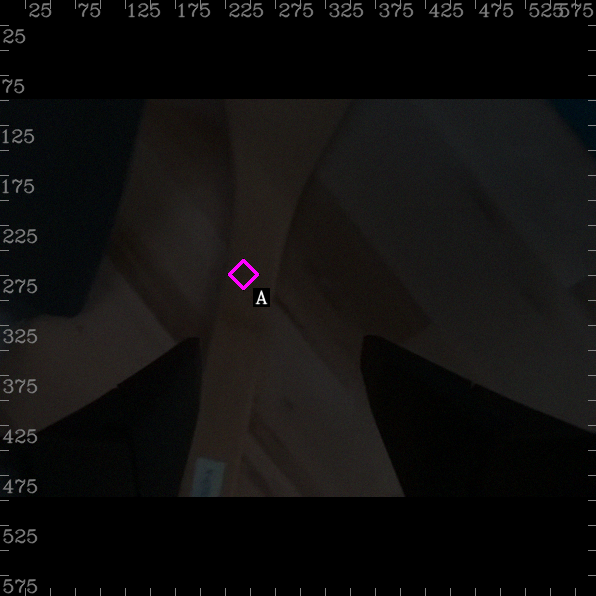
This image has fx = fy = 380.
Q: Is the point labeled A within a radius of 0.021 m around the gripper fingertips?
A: no
